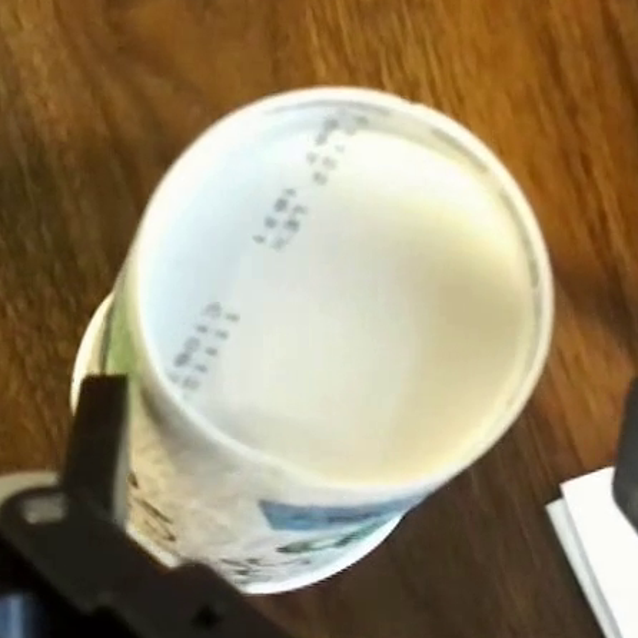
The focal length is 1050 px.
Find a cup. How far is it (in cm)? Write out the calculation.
Position in the image: (321, 325)
Opposite edges: (166, 174), (435, 486)
Size in pixels = sqrt((435 - 166)^2 + (486 - 174)^2) = 412 px
Actual size ≈ 5.8 cm
Depth = focal length * actual size / size in pixels = 1050 * 5.8 / 412 = 14.8 cm
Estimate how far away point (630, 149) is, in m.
0.280
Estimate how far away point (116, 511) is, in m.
0.127
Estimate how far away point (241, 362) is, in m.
0.146
